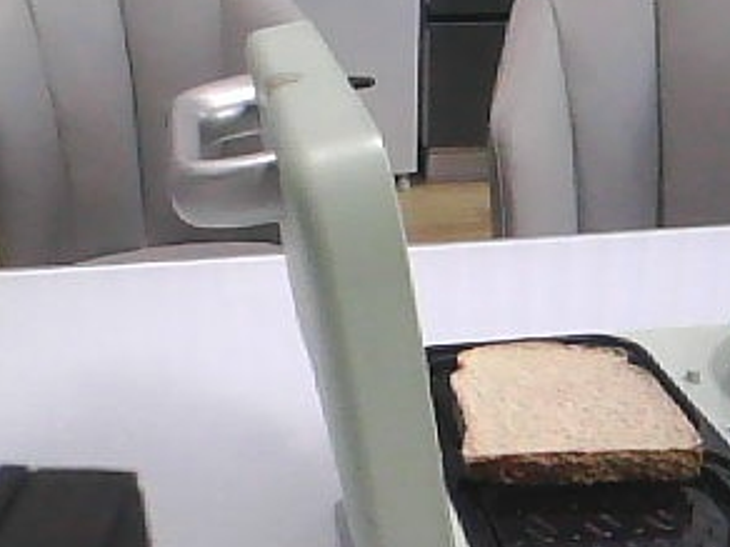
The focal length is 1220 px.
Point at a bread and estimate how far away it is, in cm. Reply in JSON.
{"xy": [551, 413], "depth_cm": 56.0}
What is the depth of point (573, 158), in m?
1.450
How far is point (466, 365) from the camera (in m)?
0.616
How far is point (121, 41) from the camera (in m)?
1.716
